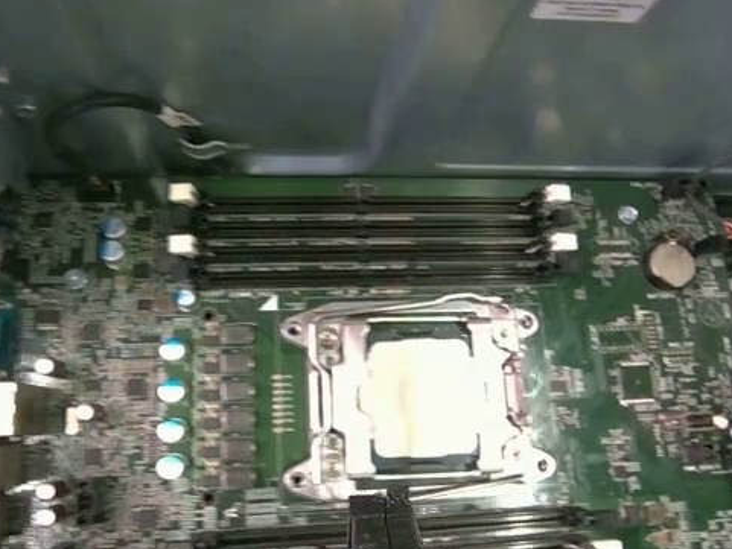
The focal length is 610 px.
what's the real distance the surface at 216,409 to the surface at 174,233
Answer: 6.6 centimetres
what's the real distance the surface at 408,222 to the surface at 251,72
Answer: 9.2 centimetres
what's the real distance the surface at 709,244 to the surface at 677,529
Answer: 11.8 centimetres
How far is the surface at 186,335 from where the picture was taken?
Answer: 22.5 centimetres
which one is more distant the surface at 709,244 or the surface at 216,409
Answer: the surface at 709,244
Depth comparison between the surface at 408,222 and the surface at 251,72: which is farther?
Answer: the surface at 408,222
Report the depth value at the surface at 677,529.
Answer: 23.7 centimetres
How much distance separates the camera from the surface at 174,233?
Answer: 21.9 centimetres
